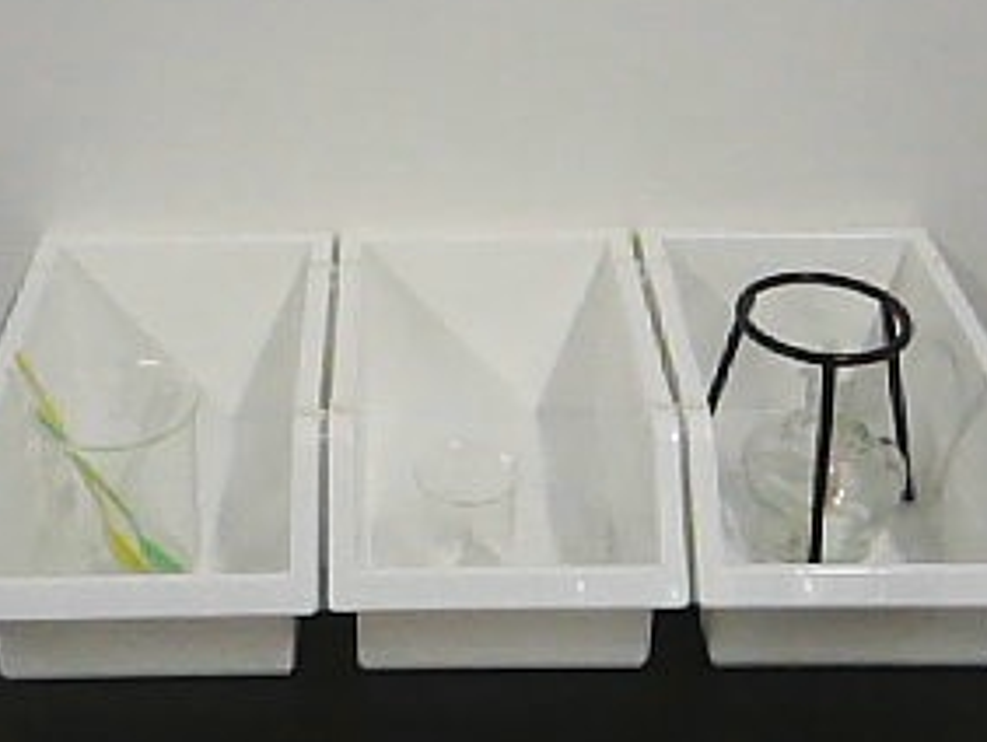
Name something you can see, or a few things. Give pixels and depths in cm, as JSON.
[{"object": "yellow green stirring stick", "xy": [134, 551], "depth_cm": 83.0}, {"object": "clear round glass flask", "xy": [862, 498], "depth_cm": 87.5}, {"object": "black wire tripod stand", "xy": [743, 327], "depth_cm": 91.8}, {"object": "small glass beaker", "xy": [467, 491], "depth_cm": 87.9}, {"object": "large glass beaker", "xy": [106, 439], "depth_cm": 92.8}]
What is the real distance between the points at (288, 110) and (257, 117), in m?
0.017
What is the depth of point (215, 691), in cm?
76.3
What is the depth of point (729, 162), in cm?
90.0
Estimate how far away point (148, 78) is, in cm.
87.3
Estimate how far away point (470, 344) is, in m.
0.928
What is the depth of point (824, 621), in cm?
75.8
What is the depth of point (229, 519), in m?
0.868
